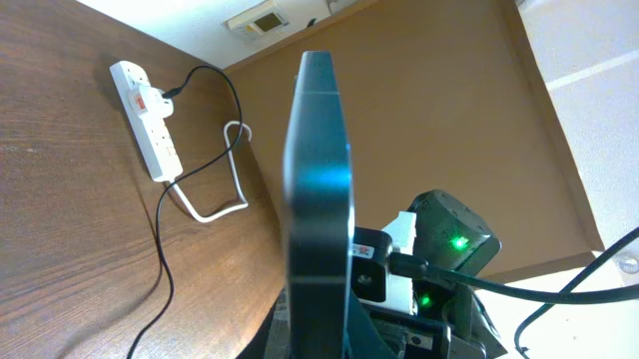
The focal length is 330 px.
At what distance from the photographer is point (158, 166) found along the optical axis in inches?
20.83

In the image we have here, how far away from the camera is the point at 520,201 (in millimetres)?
794

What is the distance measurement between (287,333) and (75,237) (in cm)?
42.4

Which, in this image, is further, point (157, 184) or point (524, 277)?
point (524, 277)

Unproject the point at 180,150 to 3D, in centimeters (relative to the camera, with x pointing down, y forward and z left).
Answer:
(-5.8, 63.3, 27.4)

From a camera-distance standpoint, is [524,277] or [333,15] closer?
[524,277]

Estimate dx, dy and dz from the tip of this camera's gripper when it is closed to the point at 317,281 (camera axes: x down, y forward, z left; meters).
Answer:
(-0.017, -0.042, 0.000)

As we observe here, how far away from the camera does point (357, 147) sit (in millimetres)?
894

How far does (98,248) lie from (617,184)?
2.222 m

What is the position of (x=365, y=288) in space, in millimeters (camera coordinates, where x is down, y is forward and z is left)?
(68, 202, -28)

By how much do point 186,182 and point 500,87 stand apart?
0.758 metres

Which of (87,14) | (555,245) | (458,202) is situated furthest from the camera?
(555,245)

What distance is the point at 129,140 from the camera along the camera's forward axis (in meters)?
0.513

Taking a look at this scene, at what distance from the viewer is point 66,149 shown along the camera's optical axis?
406mm

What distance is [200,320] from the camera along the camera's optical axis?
52.5 cm

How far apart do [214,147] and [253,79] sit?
30.7 centimetres

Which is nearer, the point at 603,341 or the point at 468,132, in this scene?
the point at 468,132

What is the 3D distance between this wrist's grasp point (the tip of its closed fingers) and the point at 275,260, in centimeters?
80.5

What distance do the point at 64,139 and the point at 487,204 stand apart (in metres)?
0.859

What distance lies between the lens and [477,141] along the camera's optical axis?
813 millimetres

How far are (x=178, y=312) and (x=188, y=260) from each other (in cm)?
8.8

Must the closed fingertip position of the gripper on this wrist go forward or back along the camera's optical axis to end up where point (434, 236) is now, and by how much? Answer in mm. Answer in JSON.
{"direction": "forward", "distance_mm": 163}

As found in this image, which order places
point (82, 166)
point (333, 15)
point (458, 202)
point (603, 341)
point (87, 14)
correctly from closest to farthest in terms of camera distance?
point (458, 202) < point (82, 166) < point (87, 14) < point (333, 15) < point (603, 341)

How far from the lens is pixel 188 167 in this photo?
639mm

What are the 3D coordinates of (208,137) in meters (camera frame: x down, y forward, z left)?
(-0.100, 0.753, 0.261)

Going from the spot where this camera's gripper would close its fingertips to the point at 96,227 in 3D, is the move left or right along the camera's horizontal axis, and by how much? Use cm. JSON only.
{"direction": "left", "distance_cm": 28.3}

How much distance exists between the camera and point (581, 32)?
163.3cm
